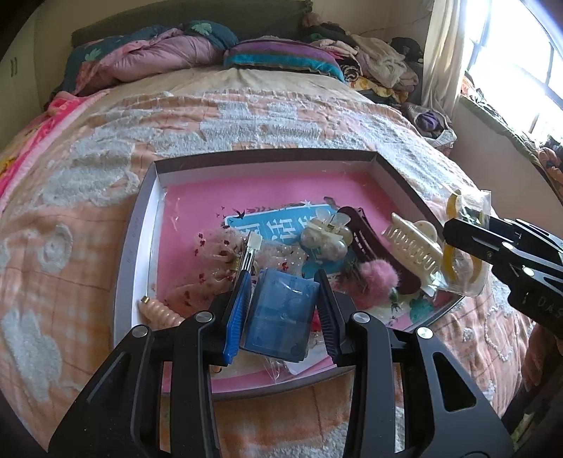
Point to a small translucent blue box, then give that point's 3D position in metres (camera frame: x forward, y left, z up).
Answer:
(279, 313), at (0.096, 0.001, -0.042)

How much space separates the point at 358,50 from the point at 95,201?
5.904 ft

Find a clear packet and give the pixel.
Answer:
(464,260)

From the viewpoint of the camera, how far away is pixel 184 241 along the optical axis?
0.19 m

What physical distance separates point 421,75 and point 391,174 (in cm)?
173.0

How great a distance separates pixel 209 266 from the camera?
0.15m

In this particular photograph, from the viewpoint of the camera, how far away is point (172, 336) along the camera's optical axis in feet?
0.23

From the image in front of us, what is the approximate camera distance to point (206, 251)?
15.4 cm

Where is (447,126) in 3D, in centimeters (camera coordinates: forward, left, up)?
(107.9, -118.4, 69.6)

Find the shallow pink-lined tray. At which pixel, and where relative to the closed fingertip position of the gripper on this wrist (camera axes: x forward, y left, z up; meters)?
(140, 225), offset (0.033, 0.125, 0.034)

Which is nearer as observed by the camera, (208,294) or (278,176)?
(208,294)

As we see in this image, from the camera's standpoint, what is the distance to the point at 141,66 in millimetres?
674

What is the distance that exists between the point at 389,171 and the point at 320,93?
0.51 m

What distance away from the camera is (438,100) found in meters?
1.15

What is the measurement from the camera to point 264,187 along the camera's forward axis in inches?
9.72

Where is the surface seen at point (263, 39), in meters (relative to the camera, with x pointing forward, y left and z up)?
(0.812, 0.093, 0.950)

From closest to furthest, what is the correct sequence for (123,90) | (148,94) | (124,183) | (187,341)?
(187,341) → (124,183) → (148,94) → (123,90)

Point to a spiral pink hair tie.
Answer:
(158, 311)

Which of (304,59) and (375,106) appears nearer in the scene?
(375,106)

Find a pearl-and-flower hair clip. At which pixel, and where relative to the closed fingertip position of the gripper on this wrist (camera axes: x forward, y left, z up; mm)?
[325, 236], offset (50, -38, 25)

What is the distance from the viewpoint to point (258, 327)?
9.2 centimetres

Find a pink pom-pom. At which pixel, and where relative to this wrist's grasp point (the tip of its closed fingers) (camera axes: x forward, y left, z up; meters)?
[378,277], offset (0.015, -0.073, -0.004)

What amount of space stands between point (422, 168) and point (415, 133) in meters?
0.29
